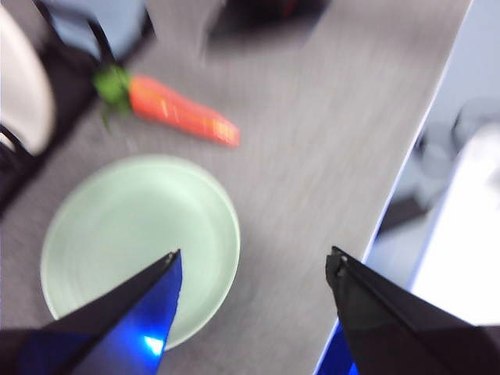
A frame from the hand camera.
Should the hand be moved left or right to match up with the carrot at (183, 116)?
left
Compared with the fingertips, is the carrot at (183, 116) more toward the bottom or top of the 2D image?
top
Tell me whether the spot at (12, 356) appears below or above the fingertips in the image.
below
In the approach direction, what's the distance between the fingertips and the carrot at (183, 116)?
0.305 m
